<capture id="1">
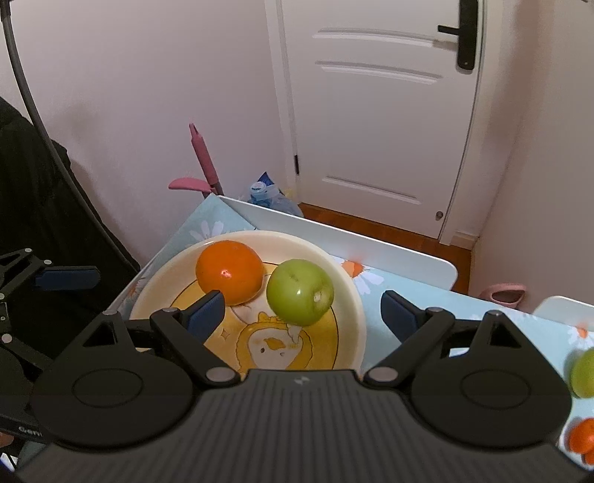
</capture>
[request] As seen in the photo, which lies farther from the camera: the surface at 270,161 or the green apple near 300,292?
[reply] surface at 270,161
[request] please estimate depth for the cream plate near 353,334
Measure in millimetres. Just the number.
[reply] 194
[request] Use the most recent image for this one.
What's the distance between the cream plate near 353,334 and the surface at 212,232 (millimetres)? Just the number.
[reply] 179
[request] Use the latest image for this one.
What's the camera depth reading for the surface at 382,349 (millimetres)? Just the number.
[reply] 209
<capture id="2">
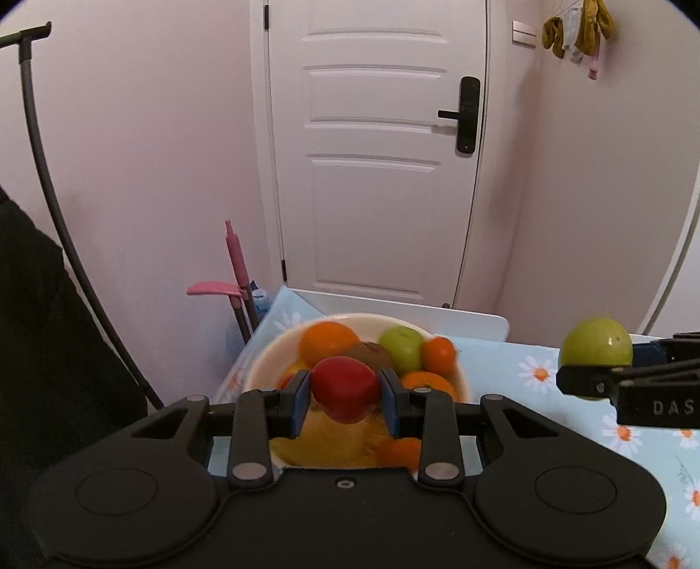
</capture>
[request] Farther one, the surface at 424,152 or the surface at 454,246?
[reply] surface at 454,246
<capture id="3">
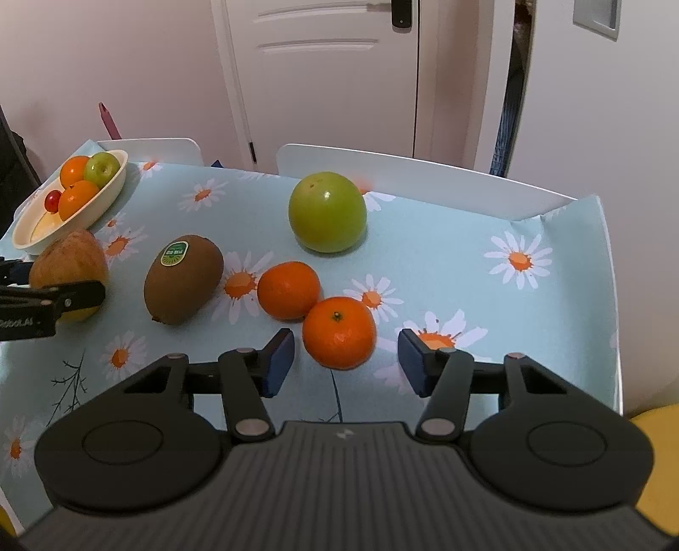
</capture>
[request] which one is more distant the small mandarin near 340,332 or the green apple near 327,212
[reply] green apple
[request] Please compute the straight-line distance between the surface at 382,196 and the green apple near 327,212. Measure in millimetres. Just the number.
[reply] 84
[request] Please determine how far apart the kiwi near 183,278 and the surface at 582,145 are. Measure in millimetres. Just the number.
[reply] 346
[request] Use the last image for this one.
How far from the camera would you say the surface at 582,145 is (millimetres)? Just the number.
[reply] 218
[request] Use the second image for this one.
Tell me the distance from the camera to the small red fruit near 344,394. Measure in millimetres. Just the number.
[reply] 131
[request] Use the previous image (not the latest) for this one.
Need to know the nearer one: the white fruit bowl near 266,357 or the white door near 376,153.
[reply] white fruit bowl
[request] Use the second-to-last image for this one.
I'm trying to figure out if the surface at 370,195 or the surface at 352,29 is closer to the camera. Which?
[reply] surface at 352,29
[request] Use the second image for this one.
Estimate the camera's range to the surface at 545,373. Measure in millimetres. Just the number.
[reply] 319
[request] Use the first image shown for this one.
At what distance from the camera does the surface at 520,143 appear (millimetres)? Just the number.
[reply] 710
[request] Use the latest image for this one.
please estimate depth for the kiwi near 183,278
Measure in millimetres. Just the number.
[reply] 172
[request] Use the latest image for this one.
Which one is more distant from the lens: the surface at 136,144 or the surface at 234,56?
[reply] surface at 234,56
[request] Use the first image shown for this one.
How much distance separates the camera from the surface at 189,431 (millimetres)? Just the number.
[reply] 38
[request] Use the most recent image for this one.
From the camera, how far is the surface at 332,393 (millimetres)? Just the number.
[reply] 154
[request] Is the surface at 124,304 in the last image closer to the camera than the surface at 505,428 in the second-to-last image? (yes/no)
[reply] no
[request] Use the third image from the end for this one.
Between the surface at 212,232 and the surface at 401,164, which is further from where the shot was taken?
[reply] surface at 401,164
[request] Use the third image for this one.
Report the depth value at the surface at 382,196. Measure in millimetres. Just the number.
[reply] 262
